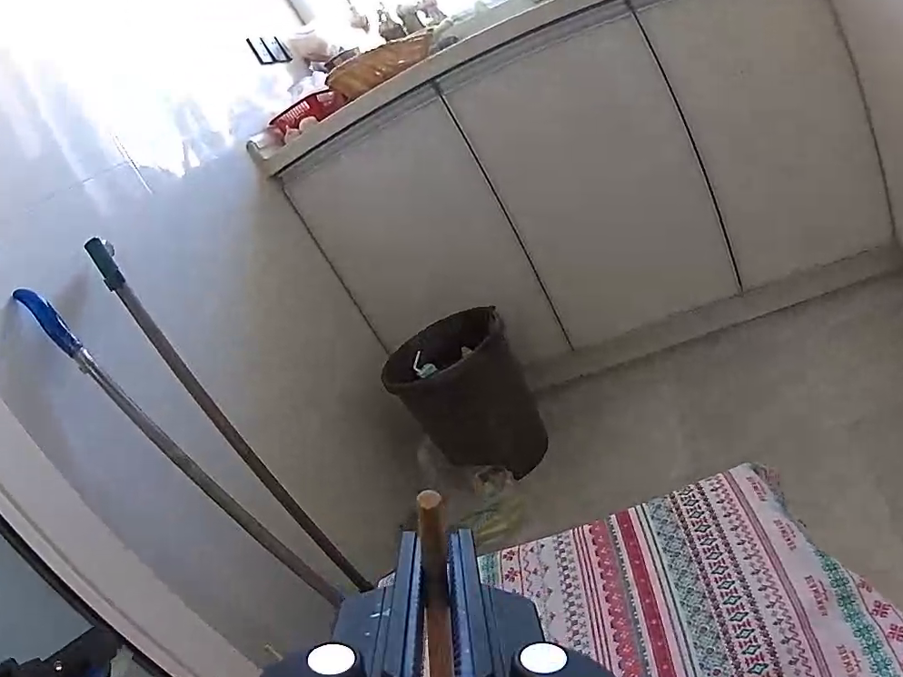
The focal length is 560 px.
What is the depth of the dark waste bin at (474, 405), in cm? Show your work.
True size ≈ 21.9 cm
Edge pixels: (420, 423), (525, 380)
Apparent size = √((525 - 420)² + (423 - 380)²) = 113 px
Distance from the camera = focal length · true size / apparent size = 560 · 21.9 / 113 = 108.5 cm
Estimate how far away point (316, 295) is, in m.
1.132
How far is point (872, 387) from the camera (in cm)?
77.2
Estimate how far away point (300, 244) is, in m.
1.133
